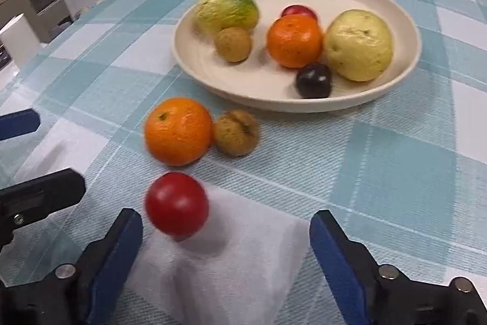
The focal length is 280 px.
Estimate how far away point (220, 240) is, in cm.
14.4
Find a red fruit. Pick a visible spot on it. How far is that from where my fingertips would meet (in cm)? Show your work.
Where the fingertips would meet: at (228, 222), depth ≈ 12.9 cm
Red fruit: at (176, 204), depth ≈ 13.1 cm
Ahead = object depth − fingertip depth = 13.1 − 12.9 = 0.2 cm
Right of the fingertips ≈ -2.4 cm
Down from the fingertips ≈ -0.8 cm
Distance = √(ahead² + right² + down²) = √(0.2² + (-2.4)² + (-0.8)²) = 2.5 cm
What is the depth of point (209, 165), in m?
0.174
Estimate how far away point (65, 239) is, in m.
0.160
